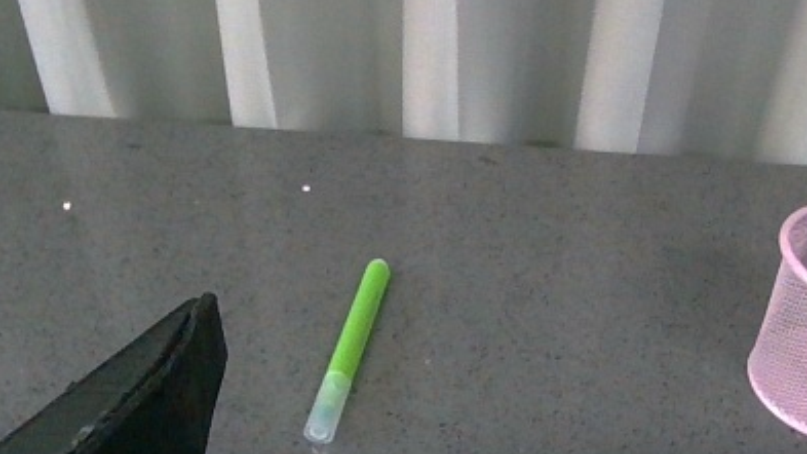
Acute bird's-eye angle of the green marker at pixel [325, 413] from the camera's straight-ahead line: 13°
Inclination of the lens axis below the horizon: 36°
